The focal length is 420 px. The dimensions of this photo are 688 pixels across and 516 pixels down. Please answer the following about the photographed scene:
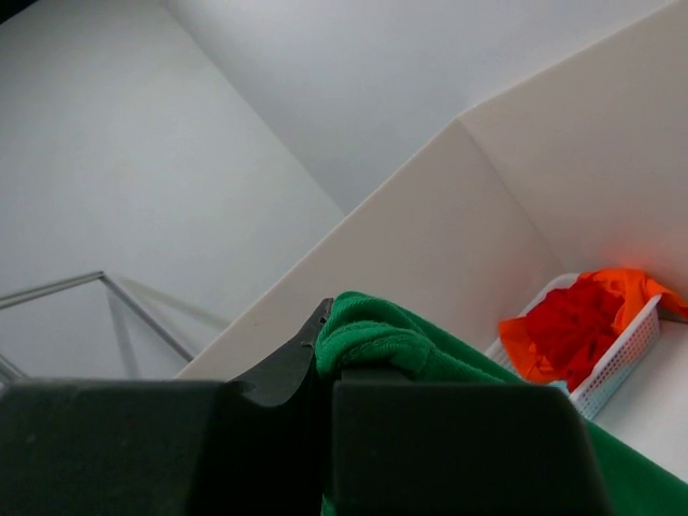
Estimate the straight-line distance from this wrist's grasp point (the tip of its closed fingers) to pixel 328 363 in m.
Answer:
0.061

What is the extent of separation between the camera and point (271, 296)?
0.819m

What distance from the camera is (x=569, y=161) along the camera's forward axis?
76.6 centimetres

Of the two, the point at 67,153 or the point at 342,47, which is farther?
the point at 67,153

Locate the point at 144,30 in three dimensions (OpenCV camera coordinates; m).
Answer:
(-0.988, -1.060, 1.971)

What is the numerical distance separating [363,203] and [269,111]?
130.7 centimetres

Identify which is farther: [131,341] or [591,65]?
[131,341]

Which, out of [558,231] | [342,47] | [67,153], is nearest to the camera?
[558,231]

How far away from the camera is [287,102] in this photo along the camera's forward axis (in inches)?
66.89

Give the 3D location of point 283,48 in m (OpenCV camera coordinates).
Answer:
(-0.230, -0.673, 1.370)

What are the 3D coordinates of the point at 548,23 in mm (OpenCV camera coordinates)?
(295, -350, 630)

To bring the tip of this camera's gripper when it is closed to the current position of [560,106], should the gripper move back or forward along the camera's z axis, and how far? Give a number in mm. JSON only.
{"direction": "forward", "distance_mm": 547}

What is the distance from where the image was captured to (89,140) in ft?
6.368

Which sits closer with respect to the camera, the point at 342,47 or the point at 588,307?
the point at 588,307

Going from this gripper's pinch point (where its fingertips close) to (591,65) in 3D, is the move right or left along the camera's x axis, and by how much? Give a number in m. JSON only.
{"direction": "right", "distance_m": 0.351}

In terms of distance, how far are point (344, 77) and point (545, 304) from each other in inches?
32.34

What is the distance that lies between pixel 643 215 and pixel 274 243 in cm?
172.2

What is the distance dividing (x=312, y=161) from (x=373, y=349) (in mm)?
2014

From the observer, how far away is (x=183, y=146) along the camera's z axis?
204.3 centimetres

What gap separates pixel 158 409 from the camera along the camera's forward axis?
0.033 m

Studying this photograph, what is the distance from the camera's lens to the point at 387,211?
882mm

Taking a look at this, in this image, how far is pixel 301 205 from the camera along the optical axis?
2209 mm

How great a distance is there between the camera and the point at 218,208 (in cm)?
210.4

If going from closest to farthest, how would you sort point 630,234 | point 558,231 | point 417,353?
1. point 417,353
2. point 630,234
3. point 558,231

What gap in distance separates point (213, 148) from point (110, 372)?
1.203 meters

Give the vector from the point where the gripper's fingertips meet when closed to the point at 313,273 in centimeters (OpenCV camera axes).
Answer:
(-7.4, 1.8, 69.2)

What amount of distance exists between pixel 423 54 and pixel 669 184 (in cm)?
52.5
